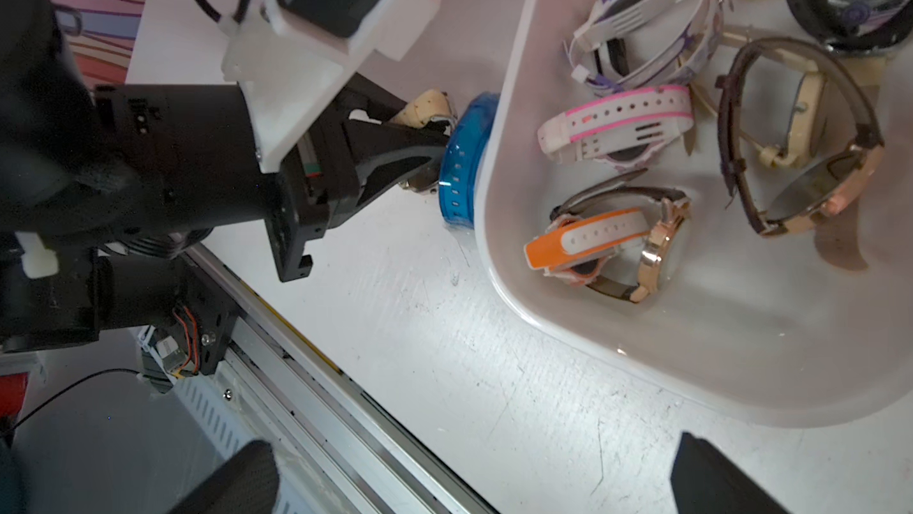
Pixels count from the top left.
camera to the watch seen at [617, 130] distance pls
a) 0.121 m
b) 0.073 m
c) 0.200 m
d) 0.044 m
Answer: c)
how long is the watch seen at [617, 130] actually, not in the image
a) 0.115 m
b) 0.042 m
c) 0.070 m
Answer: c)
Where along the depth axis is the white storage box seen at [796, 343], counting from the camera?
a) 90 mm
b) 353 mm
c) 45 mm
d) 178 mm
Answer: d)
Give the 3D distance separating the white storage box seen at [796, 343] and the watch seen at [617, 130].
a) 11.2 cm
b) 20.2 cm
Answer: a)
